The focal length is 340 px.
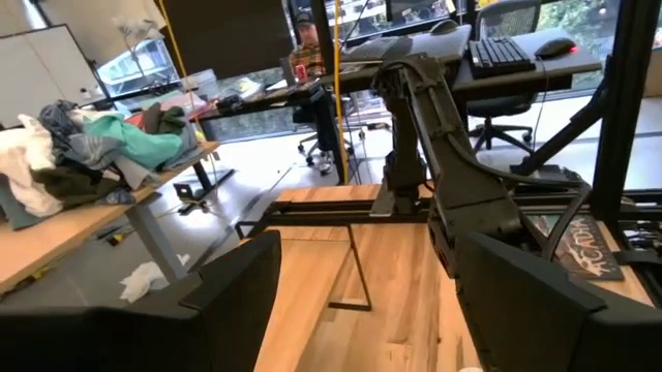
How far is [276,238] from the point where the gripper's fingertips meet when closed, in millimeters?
29

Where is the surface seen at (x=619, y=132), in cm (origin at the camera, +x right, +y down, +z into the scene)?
(46.5, -9.2, 53.9)

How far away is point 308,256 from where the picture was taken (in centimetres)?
48.9

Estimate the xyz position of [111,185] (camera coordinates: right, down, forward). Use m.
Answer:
(-0.803, -0.014, 1.195)

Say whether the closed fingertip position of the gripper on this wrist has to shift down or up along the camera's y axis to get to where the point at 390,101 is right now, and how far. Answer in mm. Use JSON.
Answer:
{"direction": "up", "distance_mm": 139}

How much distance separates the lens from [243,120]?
13.918 feet

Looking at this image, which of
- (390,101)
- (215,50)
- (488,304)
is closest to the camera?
(488,304)

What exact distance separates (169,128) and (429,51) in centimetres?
107.2

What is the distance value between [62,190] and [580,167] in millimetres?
2889

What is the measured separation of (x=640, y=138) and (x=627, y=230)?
8.672 feet

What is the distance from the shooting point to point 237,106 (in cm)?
226.3

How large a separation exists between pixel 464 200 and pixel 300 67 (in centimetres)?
238.8

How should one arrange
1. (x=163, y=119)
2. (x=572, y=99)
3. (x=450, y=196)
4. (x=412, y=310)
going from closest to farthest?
(x=450, y=196) → (x=412, y=310) → (x=163, y=119) → (x=572, y=99)

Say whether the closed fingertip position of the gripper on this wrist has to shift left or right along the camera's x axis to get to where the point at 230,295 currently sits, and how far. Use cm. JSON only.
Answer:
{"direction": "left", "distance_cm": 3.1}

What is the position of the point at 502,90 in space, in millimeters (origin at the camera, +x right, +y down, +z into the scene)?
(485, -286, 959)

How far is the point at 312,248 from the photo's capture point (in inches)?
19.88

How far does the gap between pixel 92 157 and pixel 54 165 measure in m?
0.130

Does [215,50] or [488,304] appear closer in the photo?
[488,304]

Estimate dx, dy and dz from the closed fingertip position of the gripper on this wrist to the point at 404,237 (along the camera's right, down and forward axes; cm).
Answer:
(14.4, 8.4, 61.5)

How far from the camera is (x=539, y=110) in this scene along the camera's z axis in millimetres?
3007

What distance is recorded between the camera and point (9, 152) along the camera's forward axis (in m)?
1.154

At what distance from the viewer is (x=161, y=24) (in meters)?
3.783

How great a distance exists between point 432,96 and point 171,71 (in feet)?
14.483

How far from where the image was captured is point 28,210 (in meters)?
1.197

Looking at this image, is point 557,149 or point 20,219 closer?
point 557,149

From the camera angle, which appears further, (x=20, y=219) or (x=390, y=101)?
(x=20, y=219)

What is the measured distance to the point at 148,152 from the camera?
126.3cm
